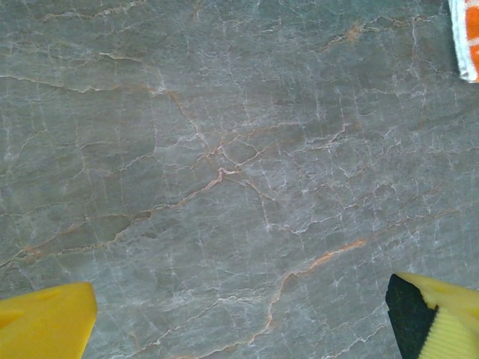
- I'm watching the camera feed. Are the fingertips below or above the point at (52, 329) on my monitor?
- above
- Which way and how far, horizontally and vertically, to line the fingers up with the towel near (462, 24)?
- right: 19 cm, up: 8 cm
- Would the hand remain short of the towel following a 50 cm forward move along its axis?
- no
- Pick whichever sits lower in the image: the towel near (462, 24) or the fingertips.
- the fingertips
